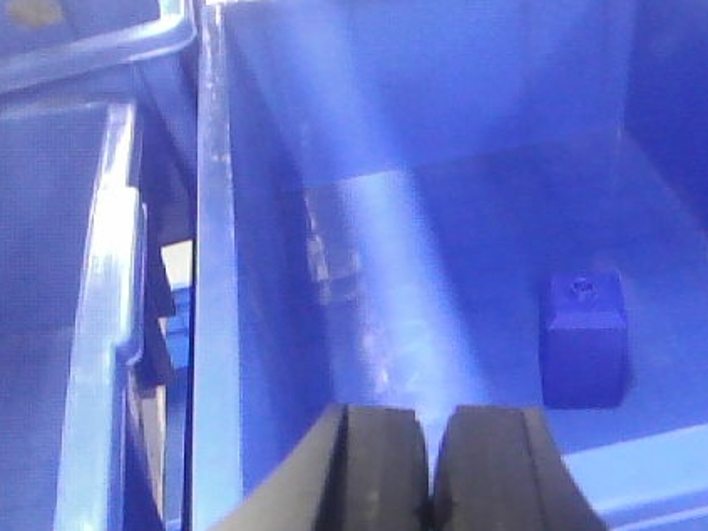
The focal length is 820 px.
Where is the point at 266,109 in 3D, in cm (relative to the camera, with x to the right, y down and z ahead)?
(-6.9, -12.3, 66.4)

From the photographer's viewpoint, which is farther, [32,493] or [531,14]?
[531,14]

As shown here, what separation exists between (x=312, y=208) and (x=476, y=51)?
184 millimetres

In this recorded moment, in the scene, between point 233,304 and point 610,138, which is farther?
point 610,138

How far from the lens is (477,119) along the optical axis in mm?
693

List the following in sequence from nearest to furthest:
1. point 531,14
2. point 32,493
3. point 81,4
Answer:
point 32,493 < point 531,14 < point 81,4

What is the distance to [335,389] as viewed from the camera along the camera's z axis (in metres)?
0.531

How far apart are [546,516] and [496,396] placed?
16.72 inches

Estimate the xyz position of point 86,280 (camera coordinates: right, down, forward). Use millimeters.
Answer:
(-120, 7, 383)

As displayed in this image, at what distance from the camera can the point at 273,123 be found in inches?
26.53

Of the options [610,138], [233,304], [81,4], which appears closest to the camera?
[233,304]

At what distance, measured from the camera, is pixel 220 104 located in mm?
505

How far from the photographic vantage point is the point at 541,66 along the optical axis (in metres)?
0.672

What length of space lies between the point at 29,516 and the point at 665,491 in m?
0.368

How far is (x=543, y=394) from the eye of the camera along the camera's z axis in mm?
488

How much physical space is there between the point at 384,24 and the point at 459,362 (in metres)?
0.274

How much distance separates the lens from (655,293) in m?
0.554

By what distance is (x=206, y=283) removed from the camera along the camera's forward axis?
0.364 meters

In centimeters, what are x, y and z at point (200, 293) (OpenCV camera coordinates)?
(-6.6, 1.2, 35.8)

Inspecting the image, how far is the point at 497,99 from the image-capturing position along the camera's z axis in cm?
68.5

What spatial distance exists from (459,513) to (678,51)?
1.893ft

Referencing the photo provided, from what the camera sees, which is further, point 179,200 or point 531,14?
point 531,14

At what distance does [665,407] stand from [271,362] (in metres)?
0.237
